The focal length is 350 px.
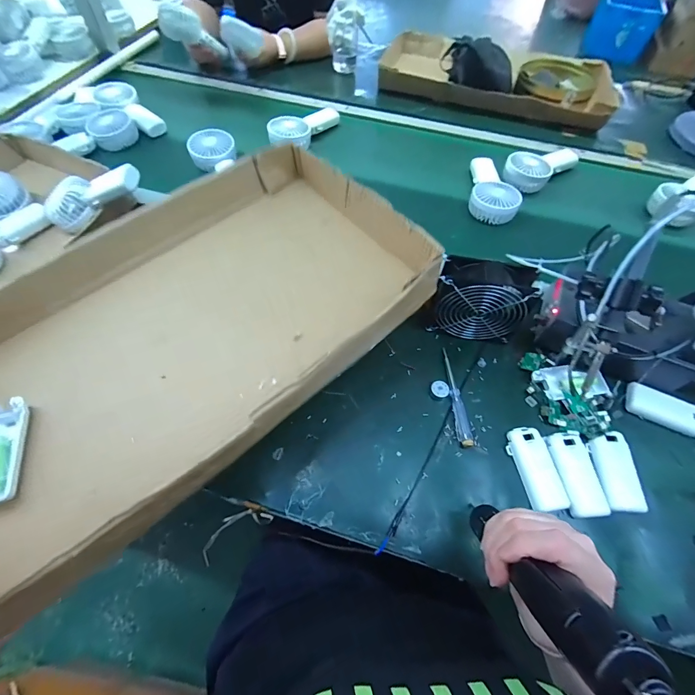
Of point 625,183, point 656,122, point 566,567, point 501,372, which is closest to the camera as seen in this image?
point 566,567

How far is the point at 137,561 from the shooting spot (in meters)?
0.958

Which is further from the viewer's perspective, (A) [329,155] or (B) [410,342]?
(A) [329,155]

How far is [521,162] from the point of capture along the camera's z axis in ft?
2.222

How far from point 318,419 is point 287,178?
13.12 inches

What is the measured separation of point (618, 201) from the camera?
2.335 feet

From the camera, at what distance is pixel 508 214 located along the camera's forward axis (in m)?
0.630

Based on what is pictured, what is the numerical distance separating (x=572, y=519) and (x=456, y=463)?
13.9cm

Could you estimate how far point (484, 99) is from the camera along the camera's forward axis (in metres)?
0.790

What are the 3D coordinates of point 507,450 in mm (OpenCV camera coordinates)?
(197, 127, 434)

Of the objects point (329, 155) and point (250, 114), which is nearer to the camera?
point (329, 155)

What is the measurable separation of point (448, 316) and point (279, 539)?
385 millimetres

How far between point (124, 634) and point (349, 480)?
90.9cm

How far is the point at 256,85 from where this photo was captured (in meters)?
0.848

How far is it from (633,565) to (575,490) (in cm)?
8.6

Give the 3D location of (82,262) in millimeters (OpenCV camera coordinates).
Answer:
(-309, -99, 412)

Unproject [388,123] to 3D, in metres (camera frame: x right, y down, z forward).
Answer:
(0.094, -0.515, 0.800)

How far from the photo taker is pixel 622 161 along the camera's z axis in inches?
29.77

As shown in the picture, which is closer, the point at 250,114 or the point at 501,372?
the point at 501,372

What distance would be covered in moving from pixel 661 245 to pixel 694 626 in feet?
2.155

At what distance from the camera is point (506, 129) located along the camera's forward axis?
795mm

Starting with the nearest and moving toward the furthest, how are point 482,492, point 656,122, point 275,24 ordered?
point 482,492, point 656,122, point 275,24

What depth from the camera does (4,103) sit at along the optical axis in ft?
2.388
